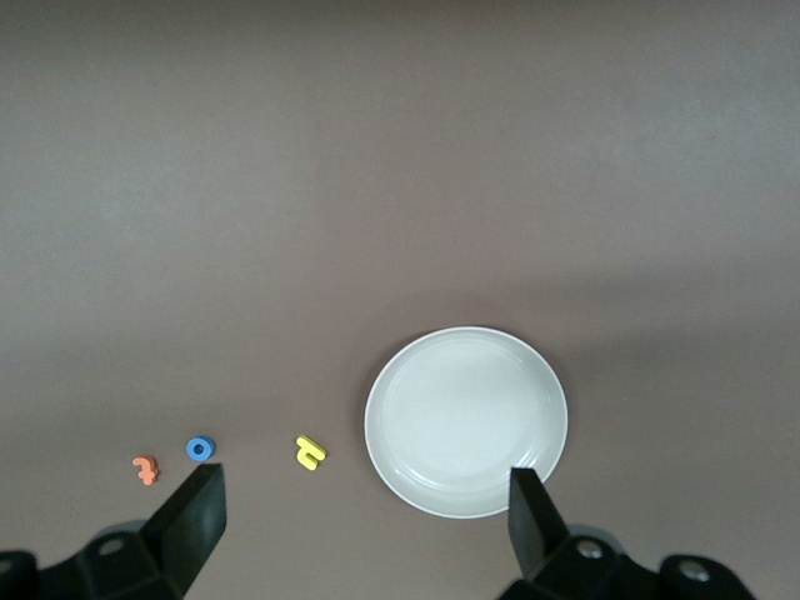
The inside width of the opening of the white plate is 18.7 centimeters.
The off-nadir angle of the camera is 9°.
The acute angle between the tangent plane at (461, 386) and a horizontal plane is 1°.
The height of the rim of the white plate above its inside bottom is 1.8 centimeters.
